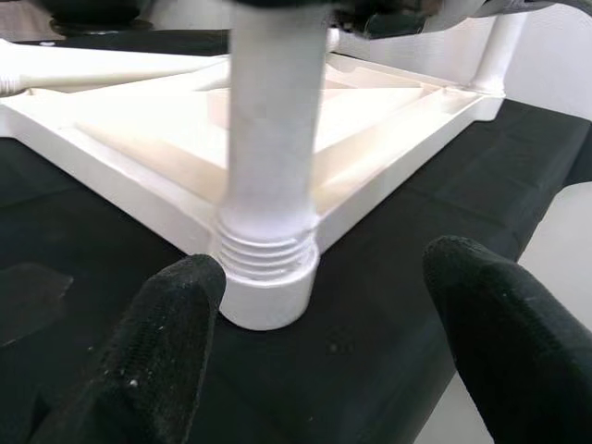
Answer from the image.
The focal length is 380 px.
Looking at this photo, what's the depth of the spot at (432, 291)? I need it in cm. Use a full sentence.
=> The spot at (432, 291) lies at roughly 9.7 centimetres from the camera.
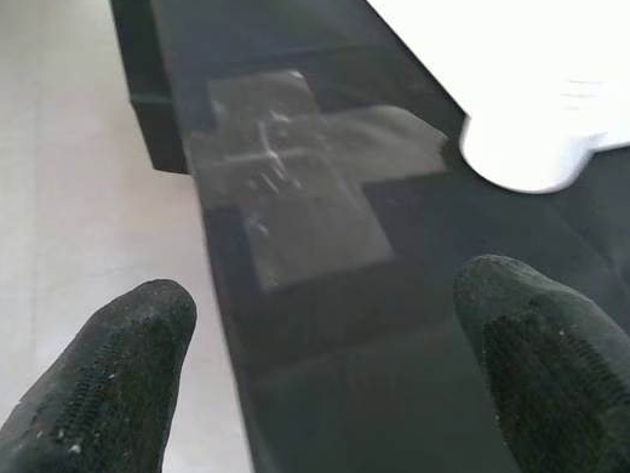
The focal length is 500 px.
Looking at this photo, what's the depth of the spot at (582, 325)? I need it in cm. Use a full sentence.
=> The spot at (582, 325) lies at roughly 7.1 centimetres from the camera.
